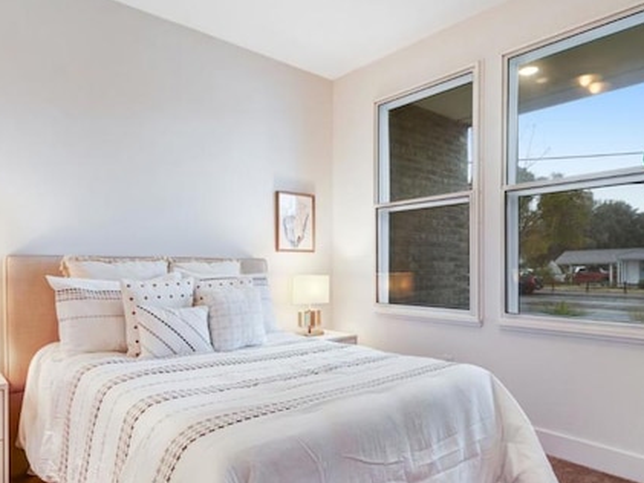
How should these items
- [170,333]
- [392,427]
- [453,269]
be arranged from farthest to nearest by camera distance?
[453,269] → [170,333] → [392,427]

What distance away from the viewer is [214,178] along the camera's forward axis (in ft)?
11.9

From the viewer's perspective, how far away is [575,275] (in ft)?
9.29

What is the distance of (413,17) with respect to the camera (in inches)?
135

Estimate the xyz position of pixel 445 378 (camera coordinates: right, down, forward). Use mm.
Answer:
(519, 576, 1881)

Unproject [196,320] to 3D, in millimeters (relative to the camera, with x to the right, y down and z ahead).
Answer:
(-689, 437, 2493)

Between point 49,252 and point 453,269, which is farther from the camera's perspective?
point 453,269

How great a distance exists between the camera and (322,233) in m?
4.35

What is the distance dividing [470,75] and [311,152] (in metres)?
1.52

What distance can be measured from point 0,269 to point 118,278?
64cm

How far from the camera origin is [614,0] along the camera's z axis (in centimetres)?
269

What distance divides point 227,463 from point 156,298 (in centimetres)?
157

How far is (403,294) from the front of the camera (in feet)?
12.8

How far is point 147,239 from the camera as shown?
3.25 meters

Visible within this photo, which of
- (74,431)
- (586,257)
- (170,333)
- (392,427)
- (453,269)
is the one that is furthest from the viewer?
(453,269)

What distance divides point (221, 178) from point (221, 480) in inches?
111

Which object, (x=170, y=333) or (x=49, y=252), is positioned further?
(x=49, y=252)

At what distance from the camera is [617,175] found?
2651mm

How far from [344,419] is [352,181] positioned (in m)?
3.04

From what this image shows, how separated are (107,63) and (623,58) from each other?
3.21 metres

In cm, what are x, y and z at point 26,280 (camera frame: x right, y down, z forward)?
(-170, 23, 264)

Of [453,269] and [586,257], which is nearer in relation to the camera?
[586,257]

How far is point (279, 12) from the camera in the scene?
132 inches
